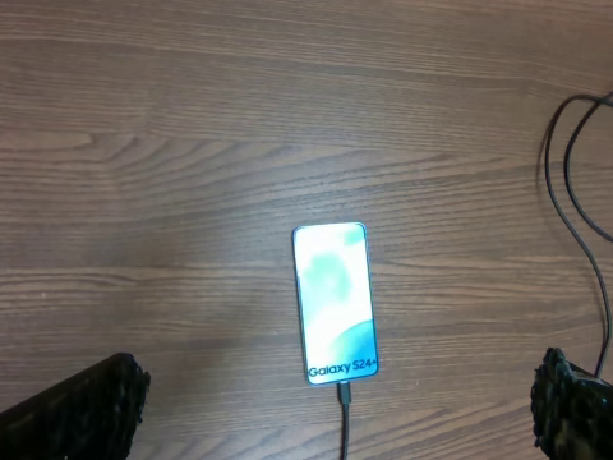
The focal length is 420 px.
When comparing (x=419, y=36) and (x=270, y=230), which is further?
(x=419, y=36)

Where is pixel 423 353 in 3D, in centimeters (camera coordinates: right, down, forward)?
(12.7, 13.4, 44.0)

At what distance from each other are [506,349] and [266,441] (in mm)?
282

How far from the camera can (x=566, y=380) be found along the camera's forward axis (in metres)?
0.082

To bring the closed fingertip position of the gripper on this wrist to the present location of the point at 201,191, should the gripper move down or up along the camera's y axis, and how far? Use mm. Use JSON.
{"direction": "up", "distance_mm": 72}

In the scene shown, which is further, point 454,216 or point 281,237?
point 454,216

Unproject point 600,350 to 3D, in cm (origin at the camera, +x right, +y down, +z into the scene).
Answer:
(36.6, 15.1, 48.1)

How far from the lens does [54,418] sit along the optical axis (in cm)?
7.2

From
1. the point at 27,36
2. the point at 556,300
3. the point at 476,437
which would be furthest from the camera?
the point at 556,300

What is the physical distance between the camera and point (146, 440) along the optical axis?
0.388 meters

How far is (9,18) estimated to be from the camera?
39.9 centimetres

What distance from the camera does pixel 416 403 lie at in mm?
434

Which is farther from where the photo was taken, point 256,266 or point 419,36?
point 419,36

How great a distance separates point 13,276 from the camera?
1.251 ft

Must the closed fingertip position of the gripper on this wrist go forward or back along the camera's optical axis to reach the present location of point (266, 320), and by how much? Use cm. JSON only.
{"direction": "forward", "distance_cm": 32.0}

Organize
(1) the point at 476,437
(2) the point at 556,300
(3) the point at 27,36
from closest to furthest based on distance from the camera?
(3) the point at 27,36, (1) the point at 476,437, (2) the point at 556,300

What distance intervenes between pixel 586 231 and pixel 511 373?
0.204m

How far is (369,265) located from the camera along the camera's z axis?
437mm

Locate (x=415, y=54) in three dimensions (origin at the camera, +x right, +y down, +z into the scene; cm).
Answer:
(12.6, -20.3, 46.9)

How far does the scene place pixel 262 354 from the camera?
0.411m

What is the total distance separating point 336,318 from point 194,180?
19.5cm

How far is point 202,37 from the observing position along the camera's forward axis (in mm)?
428

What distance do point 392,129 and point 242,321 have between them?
0.850ft

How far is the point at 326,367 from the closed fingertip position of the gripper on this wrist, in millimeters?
334

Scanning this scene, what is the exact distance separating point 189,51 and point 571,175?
0.468 meters

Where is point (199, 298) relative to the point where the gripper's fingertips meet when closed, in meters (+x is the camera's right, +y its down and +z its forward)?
(-0.108, 0.031, 0.311)

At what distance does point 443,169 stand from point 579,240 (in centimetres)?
19.4
